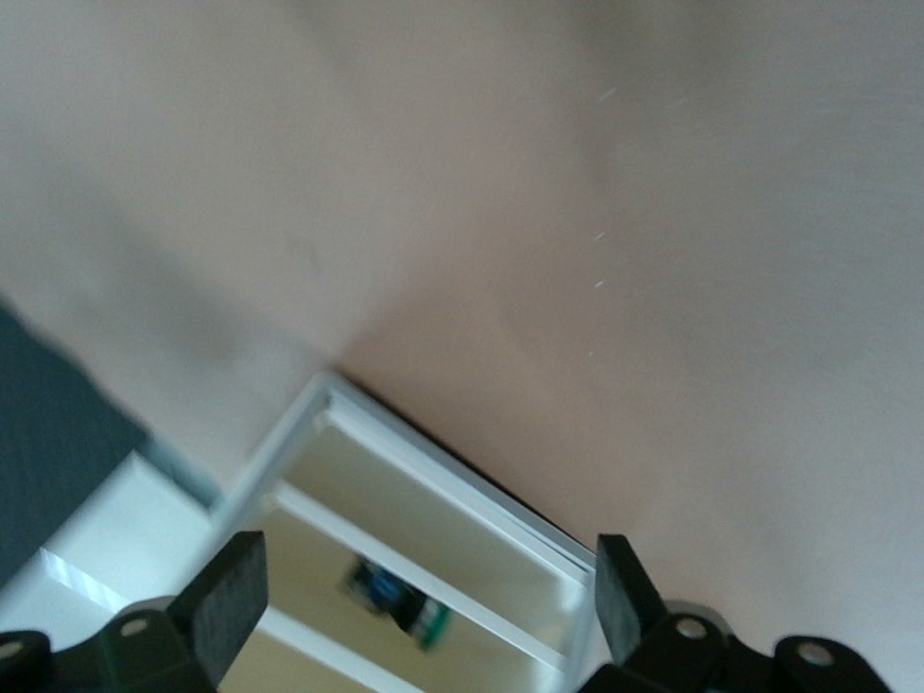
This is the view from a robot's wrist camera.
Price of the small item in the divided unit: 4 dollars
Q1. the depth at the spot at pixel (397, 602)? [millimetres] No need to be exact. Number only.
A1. 399

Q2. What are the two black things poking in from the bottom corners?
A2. Gripper fingers

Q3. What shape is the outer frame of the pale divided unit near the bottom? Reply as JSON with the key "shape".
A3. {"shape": "rectangular"}

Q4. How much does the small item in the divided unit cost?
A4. It costs 4 dollars.

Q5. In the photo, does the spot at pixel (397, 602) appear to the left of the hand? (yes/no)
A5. yes

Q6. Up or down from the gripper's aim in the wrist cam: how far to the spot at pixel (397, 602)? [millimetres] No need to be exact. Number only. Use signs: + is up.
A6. -137

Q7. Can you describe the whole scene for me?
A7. A plain beige surface with faint shadows and a few light marks fills most of the view. Near the bottom is a white-framed unit split into sections, with a small dark item that has blue and green parts inside. Black gripper fingers show at the bottom corners, and a dark area is at the left edge.

